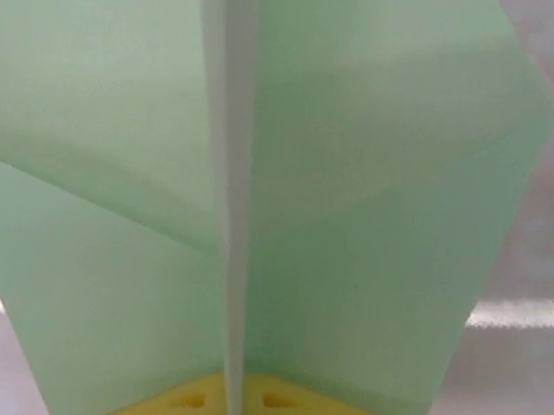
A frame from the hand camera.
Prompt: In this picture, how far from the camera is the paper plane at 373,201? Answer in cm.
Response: 9.9 cm.

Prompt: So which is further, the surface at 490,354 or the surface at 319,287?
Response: It's the surface at 490,354.

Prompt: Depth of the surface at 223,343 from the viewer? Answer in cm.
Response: It's roughly 10.1 cm from the lens.

